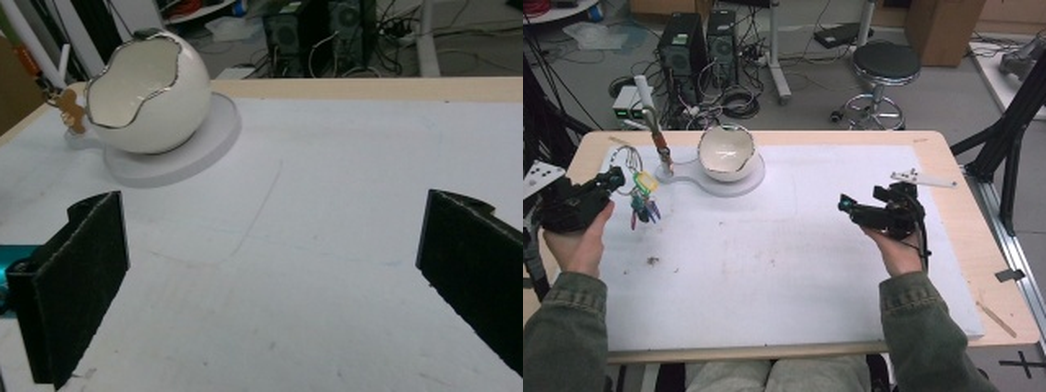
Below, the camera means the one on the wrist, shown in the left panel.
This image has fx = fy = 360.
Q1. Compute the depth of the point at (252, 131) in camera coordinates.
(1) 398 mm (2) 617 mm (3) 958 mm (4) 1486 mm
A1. 1

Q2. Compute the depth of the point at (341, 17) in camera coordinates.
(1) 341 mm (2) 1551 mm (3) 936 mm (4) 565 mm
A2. 2

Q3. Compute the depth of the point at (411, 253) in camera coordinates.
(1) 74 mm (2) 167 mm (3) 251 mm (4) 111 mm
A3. 3

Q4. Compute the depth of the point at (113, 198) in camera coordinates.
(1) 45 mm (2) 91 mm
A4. 2

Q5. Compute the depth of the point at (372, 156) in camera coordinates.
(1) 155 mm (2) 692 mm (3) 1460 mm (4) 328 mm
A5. 4

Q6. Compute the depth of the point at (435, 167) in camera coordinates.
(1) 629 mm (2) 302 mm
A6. 2

